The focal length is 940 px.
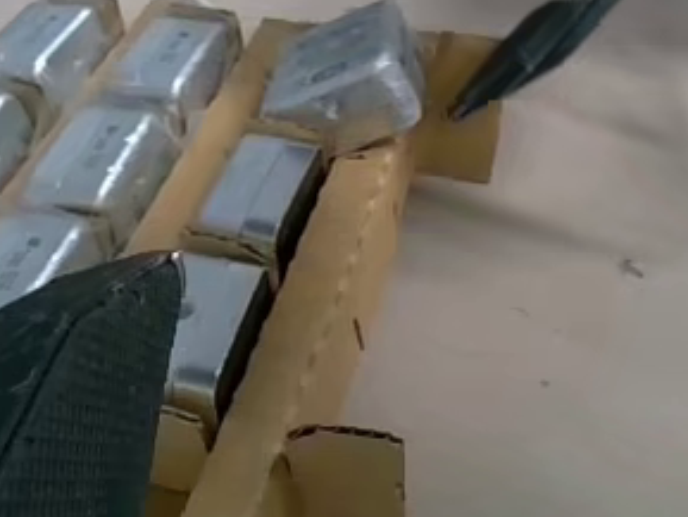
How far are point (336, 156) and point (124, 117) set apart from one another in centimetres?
5.8

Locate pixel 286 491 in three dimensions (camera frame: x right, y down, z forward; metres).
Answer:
(-0.012, 0.049, 0.204)

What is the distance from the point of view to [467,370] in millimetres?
257

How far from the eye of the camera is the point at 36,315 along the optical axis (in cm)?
7.9

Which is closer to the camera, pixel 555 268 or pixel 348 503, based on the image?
pixel 348 503

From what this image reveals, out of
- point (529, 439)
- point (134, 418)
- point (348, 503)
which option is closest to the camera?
point (134, 418)

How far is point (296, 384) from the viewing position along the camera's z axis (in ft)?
0.690

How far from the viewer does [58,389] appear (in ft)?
0.234

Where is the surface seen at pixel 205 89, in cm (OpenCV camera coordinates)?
(-4.0, -5.0, 27.9)

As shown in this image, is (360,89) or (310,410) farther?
(360,89)

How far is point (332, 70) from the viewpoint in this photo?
0.260 meters

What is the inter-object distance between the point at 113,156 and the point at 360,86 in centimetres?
6.8

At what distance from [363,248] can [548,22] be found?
0.089 m

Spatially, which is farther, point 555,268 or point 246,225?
point 555,268

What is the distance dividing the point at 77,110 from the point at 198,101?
0.034 m

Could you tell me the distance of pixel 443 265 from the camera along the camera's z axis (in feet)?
0.931

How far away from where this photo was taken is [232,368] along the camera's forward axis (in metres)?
0.212

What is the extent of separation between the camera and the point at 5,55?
0.286 meters

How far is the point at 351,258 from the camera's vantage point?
0.775 feet

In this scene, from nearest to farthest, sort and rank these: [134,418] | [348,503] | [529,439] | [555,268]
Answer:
[134,418] → [348,503] → [529,439] → [555,268]

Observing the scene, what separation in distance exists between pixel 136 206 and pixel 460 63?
10.7 cm

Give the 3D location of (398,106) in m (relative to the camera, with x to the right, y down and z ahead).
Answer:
(0.015, -0.042, 0.260)

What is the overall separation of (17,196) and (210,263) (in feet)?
0.186
